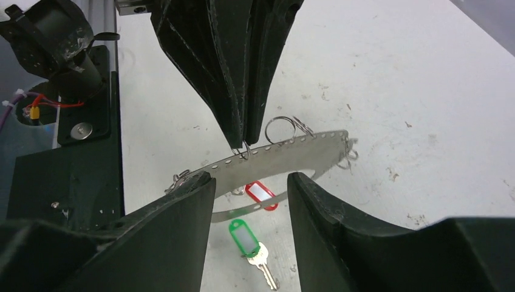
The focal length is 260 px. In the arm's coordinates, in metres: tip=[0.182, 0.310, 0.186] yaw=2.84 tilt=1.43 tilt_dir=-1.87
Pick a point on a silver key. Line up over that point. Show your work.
Silver key: pixel (258, 260)
Where the gripper would land: (250, 245)
Error right in the picture ≈ 0.009 m
Error up in the picture ≈ -0.015 m
Picture right, in the arm's axes = (cos(yaw), sin(yaw)) = (cos(2.84), sin(2.84)) = (-0.955, 0.297)
Picture up, in the arm's axes = (-sin(yaw), cos(yaw)) = (-0.297, -0.955)
Move = error right × picture right + error up × picture up = 0.009 × (-0.955, 0.297) + (-0.015) × (-0.297, -0.955) = (-0.004, 0.017) m
Goal = tip + move = (0.182, 0.310) + (-0.004, 0.017) = (0.178, 0.327) m
Distance to move = √((-0.004)² + 0.017²) = 0.017 m
Lined up already (within 0.02 m)? 0.017 < 0.02, so yes
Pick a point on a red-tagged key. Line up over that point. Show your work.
Red-tagged key: pixel (256, 190)
Where the gripper would land: (250, 245)
Error right in the picture ≈ 0.006 m
Error up in the picture ≈ 0.070 m
Picture right, in the arm's axes = (cos(yaw), sin(yaw)) = (cos(2.84), sin(2.84)) = (-0.955, 0.297)
Picture up, in the arm's axes = (-sin(yaw), cos(yaw)) = (-0.297, -0.955)
Move = error right × picture right + error up × picture up = 0.006 × (-0.955, 0.297) + 0.070 × (-0.297, -0.955) = (-0.027, -0.065) m
Goal = tip + move = (0.182, 0.310) + (-0.027, -0.065) = (0.155, 0.245) m
Distance to move = √((-0.027)² + (-0.065)²) = 0.070 m
Lined up already (within 0.02 m)? 0.070 ≥ 0.02, so no
